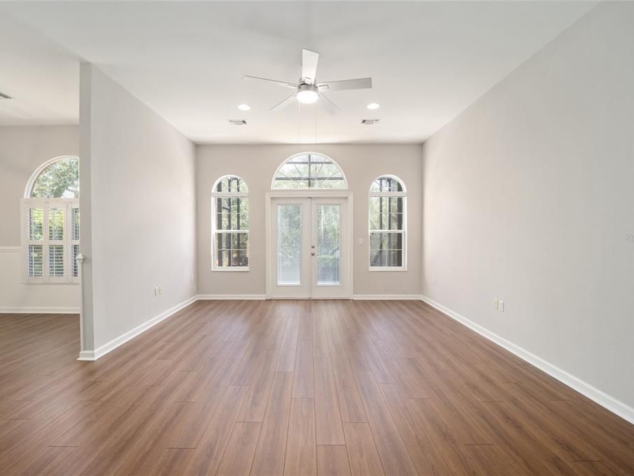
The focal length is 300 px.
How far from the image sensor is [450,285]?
4.77 m

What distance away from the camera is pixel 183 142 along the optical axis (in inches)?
208

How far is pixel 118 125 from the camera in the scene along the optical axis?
11.3 ft

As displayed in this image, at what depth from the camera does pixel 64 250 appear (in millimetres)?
4717

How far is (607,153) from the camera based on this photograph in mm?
2289

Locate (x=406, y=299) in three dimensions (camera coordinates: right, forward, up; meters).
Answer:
(1.74, 5.91, -1.21)

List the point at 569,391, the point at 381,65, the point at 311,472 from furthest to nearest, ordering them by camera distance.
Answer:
1. the point at 381,65
2. the point at 569,391
3. the point at 311,472

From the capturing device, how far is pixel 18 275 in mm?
4748

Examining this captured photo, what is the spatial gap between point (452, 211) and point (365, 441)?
3787 mm

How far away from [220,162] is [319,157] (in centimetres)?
199

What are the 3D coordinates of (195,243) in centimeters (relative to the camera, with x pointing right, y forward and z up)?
(-241, 583, -12)

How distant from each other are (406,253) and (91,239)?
200 inches

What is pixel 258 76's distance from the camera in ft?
11.1

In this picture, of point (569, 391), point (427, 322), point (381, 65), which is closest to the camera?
point (569, 391)

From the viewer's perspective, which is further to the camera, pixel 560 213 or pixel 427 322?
pixel 427 322

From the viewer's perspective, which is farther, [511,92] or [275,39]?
[511,92]

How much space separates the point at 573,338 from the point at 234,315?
4.09m

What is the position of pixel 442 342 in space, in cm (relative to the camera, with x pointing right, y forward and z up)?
(148, 358, -124)

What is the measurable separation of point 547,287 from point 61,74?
18.1 ft

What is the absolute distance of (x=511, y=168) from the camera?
3.34m

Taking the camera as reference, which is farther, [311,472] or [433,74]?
[433,74]

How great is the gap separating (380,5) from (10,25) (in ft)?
10.2

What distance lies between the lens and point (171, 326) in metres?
4.09
